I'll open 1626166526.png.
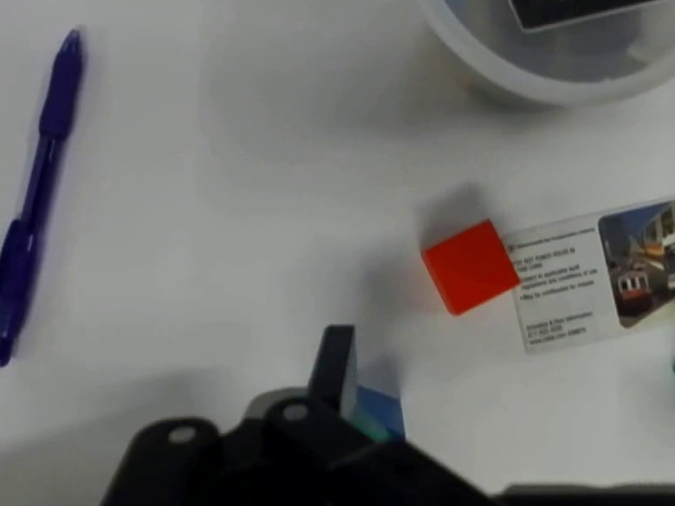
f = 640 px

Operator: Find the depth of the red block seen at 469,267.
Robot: 25 centimetres.
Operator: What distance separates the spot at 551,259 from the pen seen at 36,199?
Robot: 22 centimetres.
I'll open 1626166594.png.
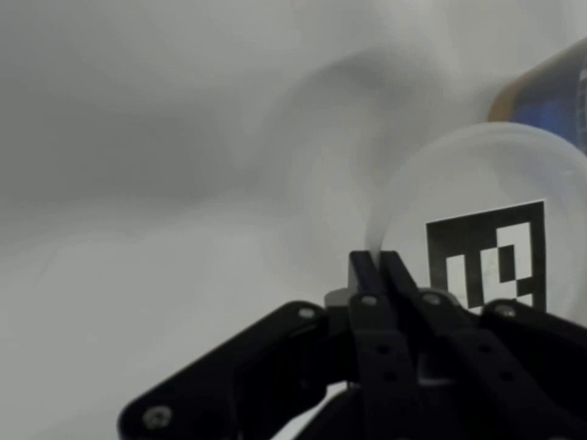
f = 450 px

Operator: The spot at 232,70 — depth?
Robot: 21 centimetres.
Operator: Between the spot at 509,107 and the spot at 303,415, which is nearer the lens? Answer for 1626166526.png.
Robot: The spot at 303,415.
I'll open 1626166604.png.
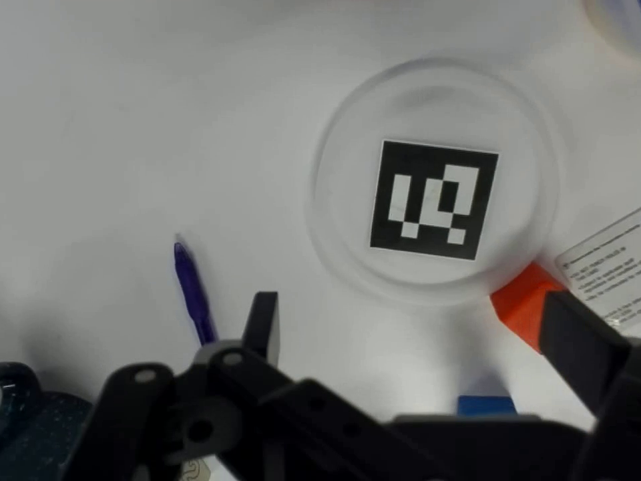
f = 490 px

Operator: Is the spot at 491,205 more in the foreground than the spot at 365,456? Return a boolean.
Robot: False
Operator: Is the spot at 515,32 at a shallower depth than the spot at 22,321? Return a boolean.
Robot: True
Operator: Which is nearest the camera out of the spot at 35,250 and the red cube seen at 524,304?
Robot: The red cube seen at 524,304.
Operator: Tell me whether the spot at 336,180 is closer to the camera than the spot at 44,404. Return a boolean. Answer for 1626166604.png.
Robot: True
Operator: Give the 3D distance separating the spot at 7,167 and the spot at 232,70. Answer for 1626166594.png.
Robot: 10 centimetres.
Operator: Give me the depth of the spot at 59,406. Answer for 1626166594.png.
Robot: 18 centimetres.
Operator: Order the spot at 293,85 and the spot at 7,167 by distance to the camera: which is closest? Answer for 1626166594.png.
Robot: The spot at 7,167.
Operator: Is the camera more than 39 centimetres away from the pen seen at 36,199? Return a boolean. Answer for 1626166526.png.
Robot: False
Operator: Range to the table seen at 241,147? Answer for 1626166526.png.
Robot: 29 centimetres.
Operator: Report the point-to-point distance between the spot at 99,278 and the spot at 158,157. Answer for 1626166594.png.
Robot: 6 centimetres.
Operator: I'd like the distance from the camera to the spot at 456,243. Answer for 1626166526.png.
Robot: 25 centimetres.
